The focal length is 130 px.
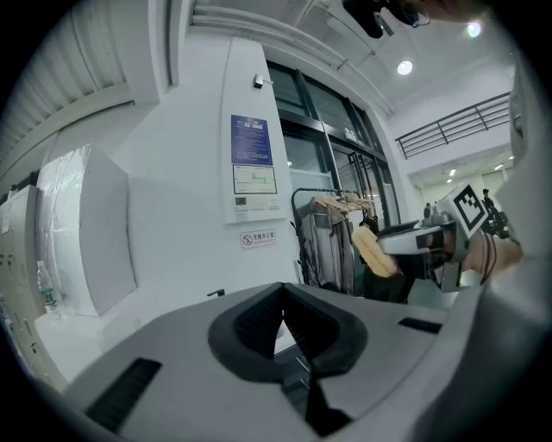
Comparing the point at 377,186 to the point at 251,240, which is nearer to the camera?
the point at 251,240

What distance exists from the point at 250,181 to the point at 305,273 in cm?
77.0

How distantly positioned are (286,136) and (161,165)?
58.80 inches

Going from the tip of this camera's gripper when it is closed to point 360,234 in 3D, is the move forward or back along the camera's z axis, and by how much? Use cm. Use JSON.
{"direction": "forward", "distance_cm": 7.9}

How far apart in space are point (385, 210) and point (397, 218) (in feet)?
2.483

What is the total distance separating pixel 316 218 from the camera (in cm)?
107.6

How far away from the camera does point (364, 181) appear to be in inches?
80.00

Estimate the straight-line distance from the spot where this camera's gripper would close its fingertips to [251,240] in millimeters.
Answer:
761

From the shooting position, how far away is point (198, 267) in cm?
68.0

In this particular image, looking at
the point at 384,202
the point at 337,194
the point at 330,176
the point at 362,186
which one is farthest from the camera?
the point at 384,202

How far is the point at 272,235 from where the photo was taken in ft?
2.991

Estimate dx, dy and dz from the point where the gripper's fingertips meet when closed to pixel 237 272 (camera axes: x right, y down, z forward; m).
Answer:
(-0.261, 0.279, 0.666)

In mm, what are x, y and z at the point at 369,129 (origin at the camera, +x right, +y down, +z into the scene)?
(2802, -2780, 2985)

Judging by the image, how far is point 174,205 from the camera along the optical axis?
65.9 centimetres

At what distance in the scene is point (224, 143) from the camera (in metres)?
0.798

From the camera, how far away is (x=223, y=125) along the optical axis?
0.808 metres

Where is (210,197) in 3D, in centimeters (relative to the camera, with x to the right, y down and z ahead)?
(-42.4, -14.5, 75.9)

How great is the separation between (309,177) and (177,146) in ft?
4.576

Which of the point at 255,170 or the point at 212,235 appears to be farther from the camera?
the point at 255,170

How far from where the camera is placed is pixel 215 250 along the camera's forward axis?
29.03 inches

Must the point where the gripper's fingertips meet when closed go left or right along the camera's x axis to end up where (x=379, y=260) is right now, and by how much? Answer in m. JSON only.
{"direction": "right", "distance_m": 0.145}

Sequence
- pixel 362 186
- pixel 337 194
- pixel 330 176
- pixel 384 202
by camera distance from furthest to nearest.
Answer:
pixel 384 202, pixel 362 186, pixel 330 176, pixel 337 194

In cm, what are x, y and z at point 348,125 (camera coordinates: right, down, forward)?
(172.7, -229.4, 250.7)

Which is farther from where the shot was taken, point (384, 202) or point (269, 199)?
point (384, 202)

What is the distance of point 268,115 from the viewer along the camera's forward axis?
98.7 cm

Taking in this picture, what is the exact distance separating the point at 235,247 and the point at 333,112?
337.8 centimetres

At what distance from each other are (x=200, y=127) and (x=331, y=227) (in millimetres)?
1272
